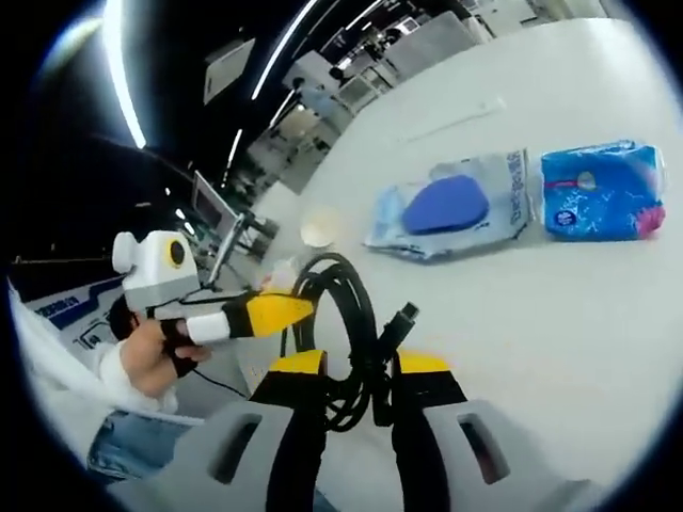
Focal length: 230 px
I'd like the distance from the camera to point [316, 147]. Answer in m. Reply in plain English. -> Roughly 4.67 meters.
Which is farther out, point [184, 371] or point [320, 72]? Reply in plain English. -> Looks like point [320, 72].
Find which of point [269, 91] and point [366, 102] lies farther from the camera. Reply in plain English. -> I'd go with point [269, 91].
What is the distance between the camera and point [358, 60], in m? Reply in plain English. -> 2.51 meters from the camera.
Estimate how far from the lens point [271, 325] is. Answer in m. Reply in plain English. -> 0.14 meters.
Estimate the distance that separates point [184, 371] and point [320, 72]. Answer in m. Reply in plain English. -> ~5.78 meters
